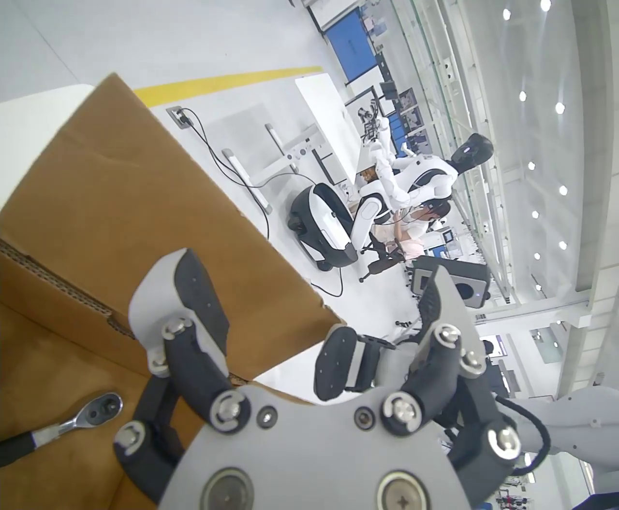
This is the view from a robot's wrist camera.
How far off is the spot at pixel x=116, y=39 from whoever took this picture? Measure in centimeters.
103.0 cm

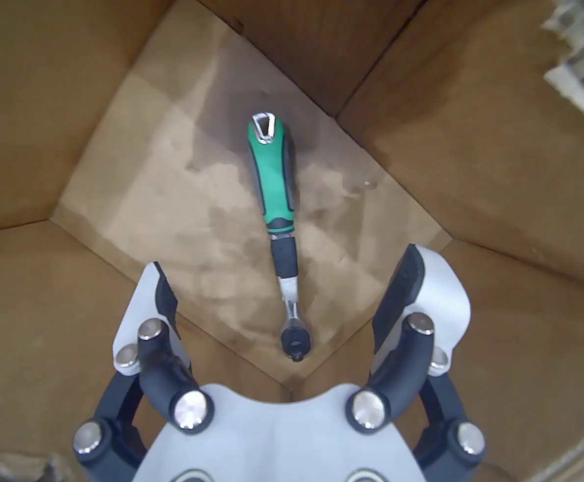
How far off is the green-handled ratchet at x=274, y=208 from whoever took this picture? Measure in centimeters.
17.8 cm

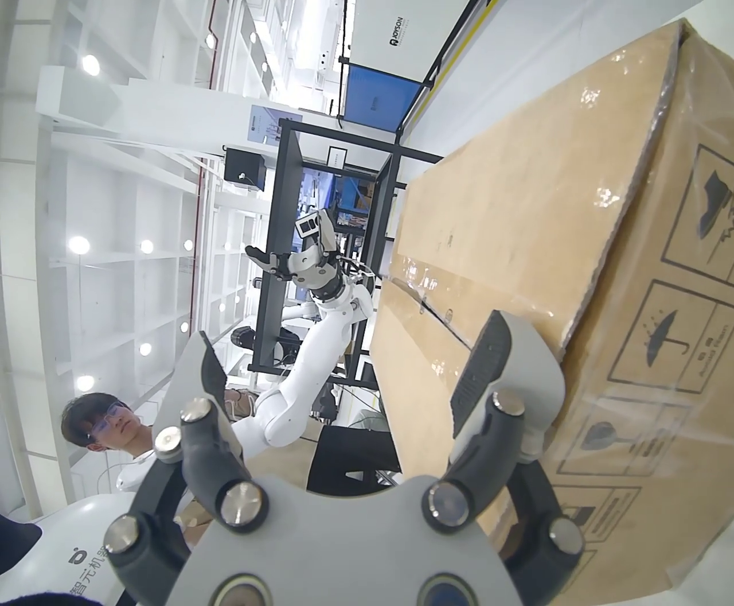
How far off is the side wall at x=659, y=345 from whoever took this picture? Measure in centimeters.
8.4 cm

